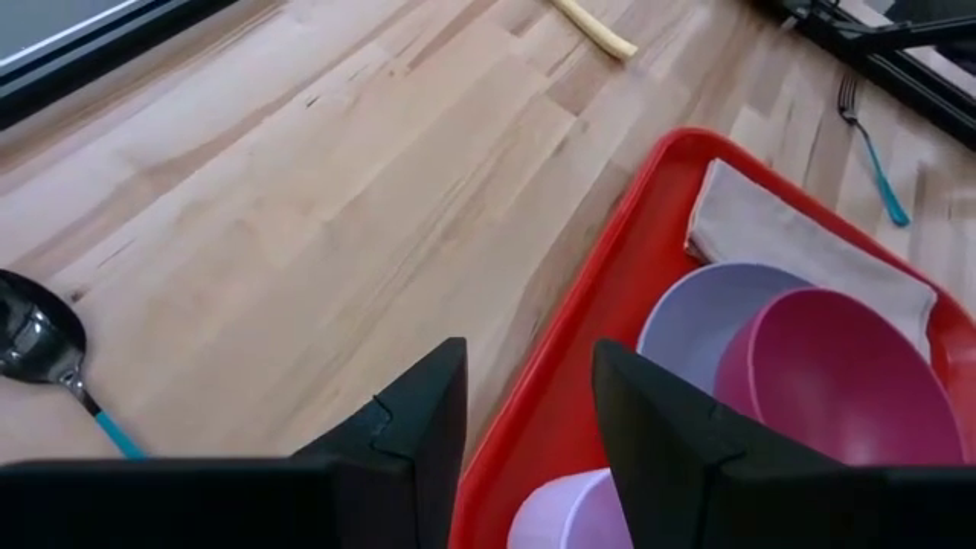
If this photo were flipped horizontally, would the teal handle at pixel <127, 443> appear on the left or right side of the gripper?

right

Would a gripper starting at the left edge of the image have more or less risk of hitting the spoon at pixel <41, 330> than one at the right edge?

more

